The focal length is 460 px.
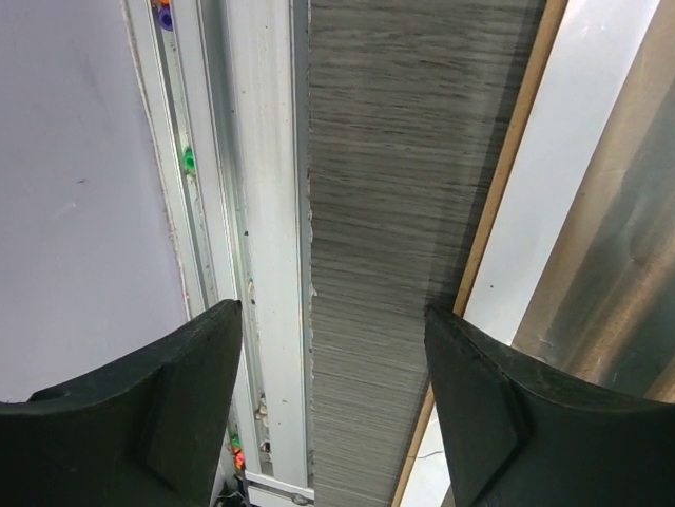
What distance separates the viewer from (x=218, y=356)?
12.0 centimetres

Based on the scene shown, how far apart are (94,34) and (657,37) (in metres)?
0.173

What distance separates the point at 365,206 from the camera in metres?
0.137

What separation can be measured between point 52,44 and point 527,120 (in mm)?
150

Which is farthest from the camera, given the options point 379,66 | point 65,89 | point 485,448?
point 65,89

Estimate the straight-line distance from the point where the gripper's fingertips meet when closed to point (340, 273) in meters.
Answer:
0.013

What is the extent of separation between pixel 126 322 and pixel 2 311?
0.211 feet

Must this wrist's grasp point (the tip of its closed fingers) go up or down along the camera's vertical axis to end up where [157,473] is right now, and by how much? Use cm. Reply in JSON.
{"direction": "down", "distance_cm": 2.1}

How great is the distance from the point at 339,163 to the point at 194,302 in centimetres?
15.3

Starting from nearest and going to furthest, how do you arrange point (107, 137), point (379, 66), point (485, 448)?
point (485, 448) → point (379, 66) → point (107, 137)

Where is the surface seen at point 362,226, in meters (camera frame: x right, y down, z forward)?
(0.008, -0.008, 0.141)

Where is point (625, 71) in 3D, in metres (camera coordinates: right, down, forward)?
(0.063, -0.039, 0.098)

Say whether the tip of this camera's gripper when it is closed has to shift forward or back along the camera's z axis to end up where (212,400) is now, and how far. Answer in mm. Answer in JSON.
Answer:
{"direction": "back", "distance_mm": 35}

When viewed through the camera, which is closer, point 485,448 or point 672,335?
point 485,448

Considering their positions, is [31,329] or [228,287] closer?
[31,329]

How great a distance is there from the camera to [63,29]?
15.2 cm

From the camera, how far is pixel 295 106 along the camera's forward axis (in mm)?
142

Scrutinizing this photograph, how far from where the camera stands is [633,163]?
0.107 metres

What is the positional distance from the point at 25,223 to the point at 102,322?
0.061 m

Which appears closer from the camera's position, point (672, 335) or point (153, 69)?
point (672, 335)

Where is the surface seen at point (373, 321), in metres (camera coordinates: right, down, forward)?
(0.013, 0.024, 0.160)

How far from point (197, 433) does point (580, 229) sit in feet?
0.356

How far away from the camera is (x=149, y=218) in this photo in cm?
21.4

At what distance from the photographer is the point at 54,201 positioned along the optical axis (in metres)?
0.163

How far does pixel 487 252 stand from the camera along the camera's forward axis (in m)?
0.130

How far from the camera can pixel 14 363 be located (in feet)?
0.525

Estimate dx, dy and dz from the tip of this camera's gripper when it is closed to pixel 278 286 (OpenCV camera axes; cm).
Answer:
(-2.3, -0.5, 3.8)
